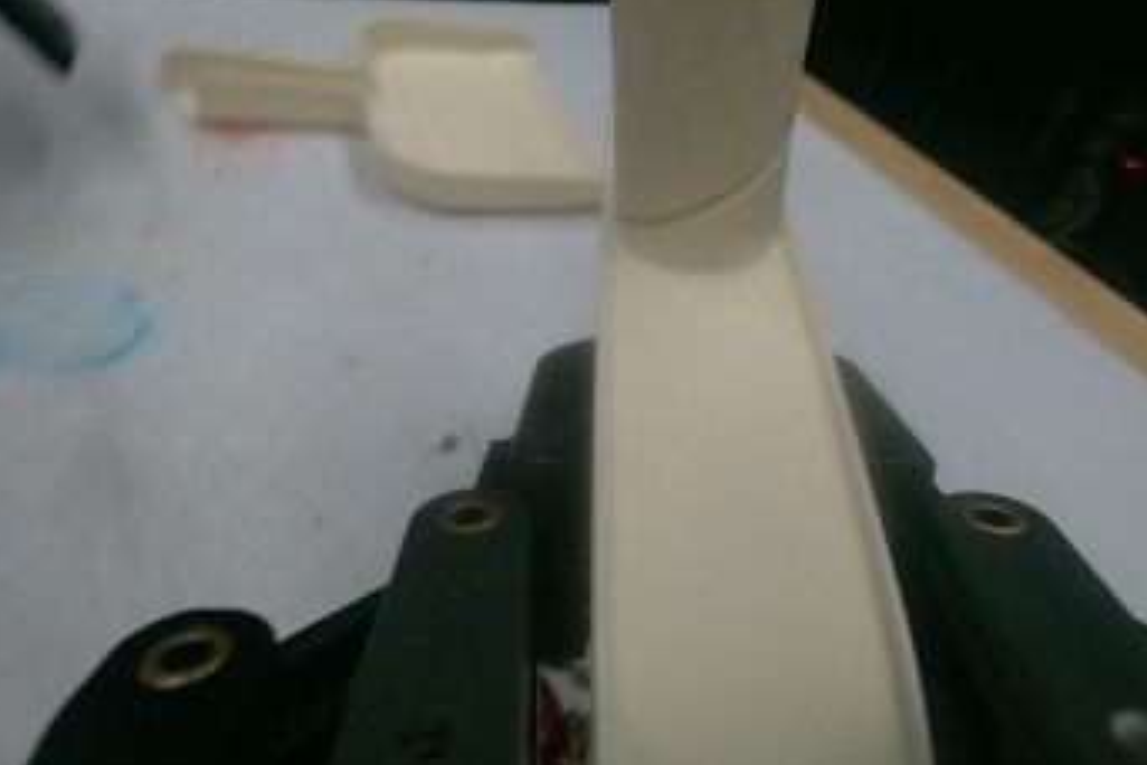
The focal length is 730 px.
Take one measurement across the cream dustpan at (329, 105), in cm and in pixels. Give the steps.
Physical size ≈ 18.0 cm
Edges: (177, 95), (572, 123)
Apparent size = √((572 - 177)² + (123 - 95)²) = 396 px
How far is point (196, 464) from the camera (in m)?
0.191
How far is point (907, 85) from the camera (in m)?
1.350
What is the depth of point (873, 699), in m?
0.064
